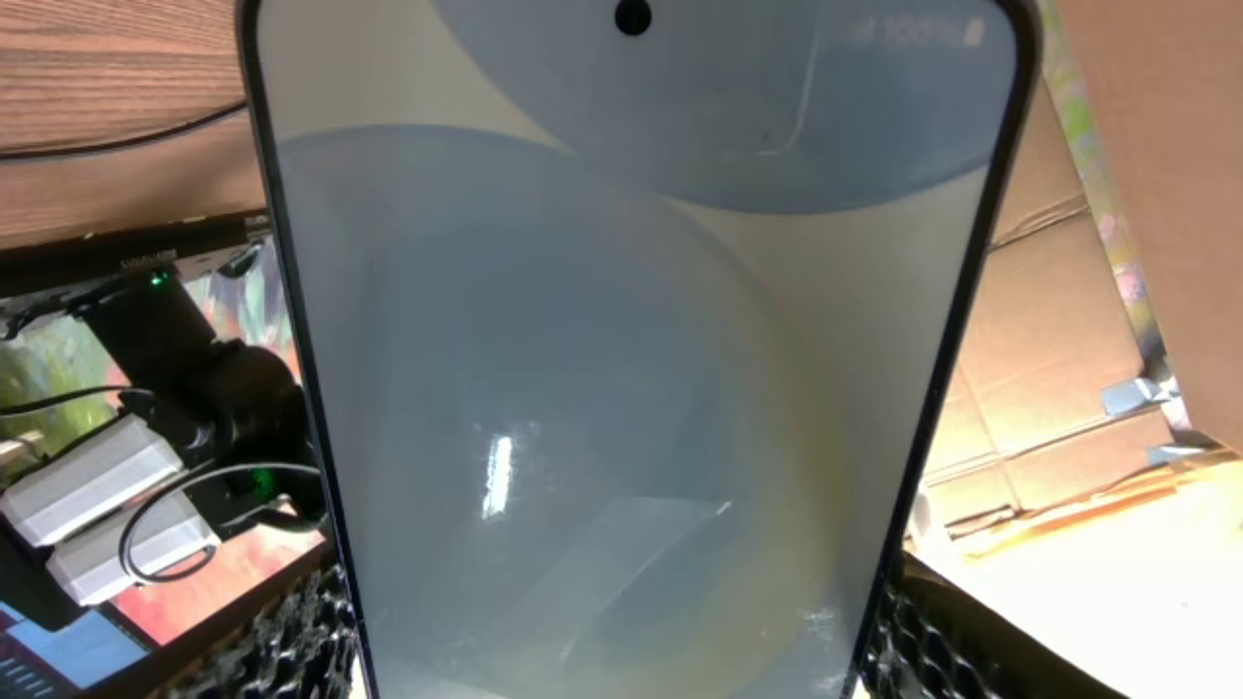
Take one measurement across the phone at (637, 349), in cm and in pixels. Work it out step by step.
Actual span ≈ 7.5 cm
Endpoints: (300, 349), (954, 349)
Apparent span = 954 - 300 = 654 px
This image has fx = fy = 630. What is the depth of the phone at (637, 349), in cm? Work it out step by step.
Distance from the camera = focal length · actual span / apparent span = 630 · 7.5 / 654 = 7.2 cm
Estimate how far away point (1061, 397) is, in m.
0.897
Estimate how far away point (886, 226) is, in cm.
6.5
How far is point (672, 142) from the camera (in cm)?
6.3
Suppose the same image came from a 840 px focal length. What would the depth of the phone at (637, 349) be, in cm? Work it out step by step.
Distance from the camera = focal length · actual span / apparent span = 840 · 7.5 / 654 = 9.6 cm
